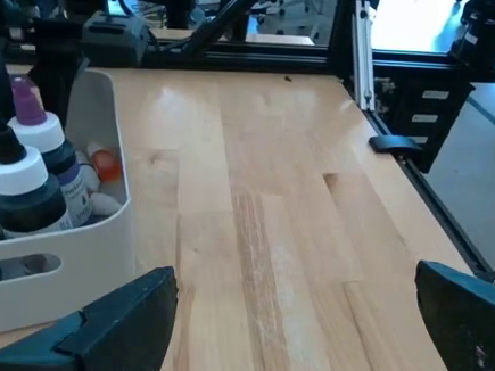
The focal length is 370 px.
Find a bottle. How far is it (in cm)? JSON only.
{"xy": [35, 125], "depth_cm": 21.6}
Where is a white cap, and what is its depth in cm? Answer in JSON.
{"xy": [15, 178], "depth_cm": 18.4}
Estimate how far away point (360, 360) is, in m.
0.230
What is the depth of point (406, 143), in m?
0.425
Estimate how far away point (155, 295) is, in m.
0.089
